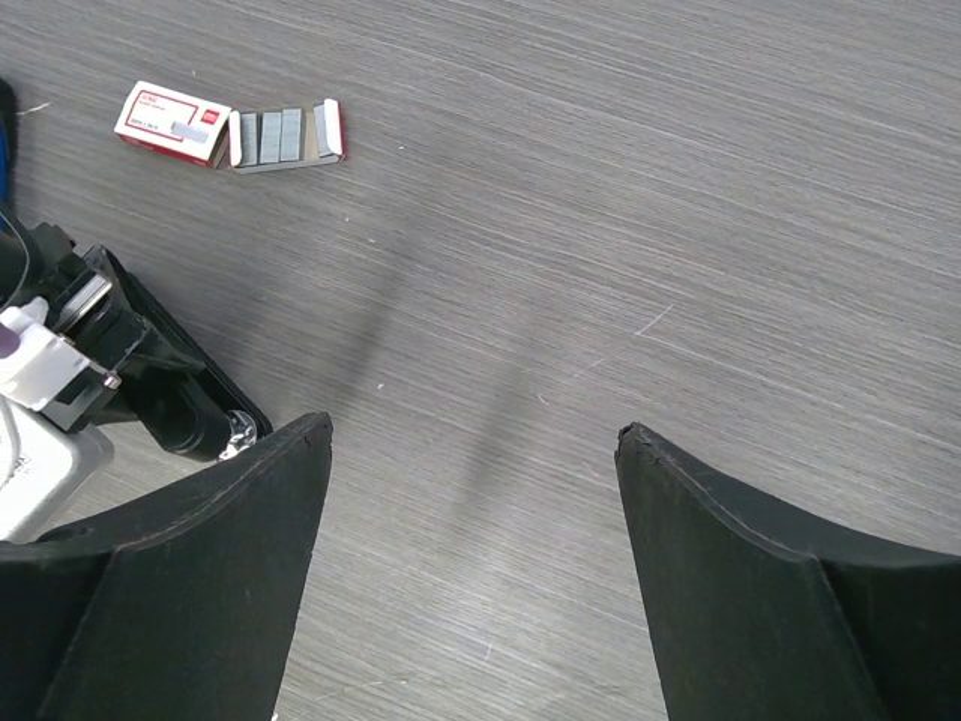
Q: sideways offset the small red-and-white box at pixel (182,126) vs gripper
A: I'd say 18.9cm left.
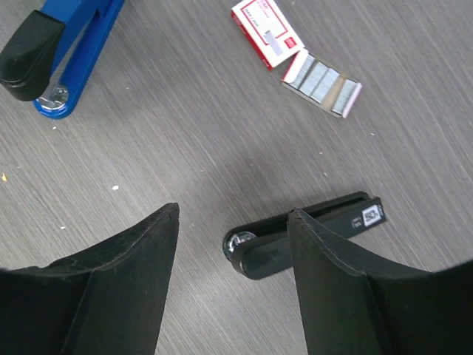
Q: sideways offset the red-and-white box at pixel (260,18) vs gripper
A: I'd say 2.3cm right.
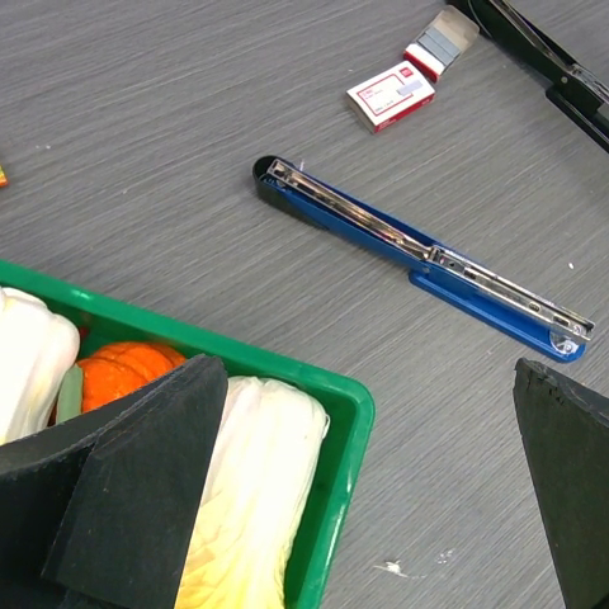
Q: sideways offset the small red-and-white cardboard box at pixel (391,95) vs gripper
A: I'd say 1.6cm right.
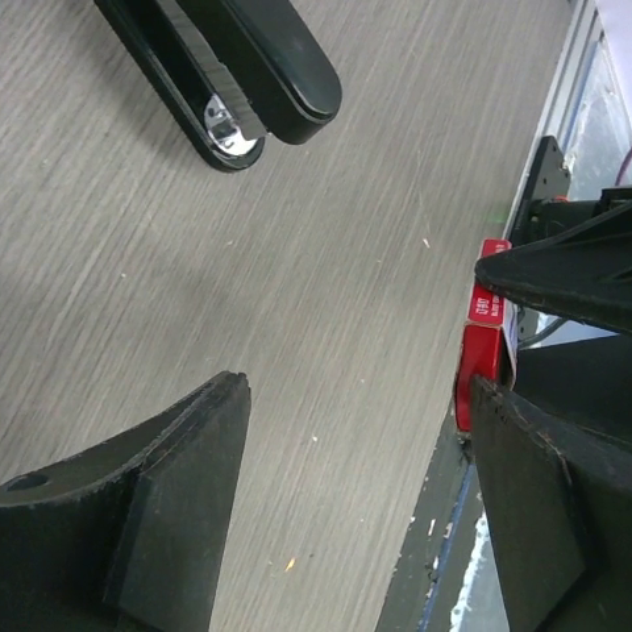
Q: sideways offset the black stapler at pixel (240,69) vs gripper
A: I'd say 4.2cm left.
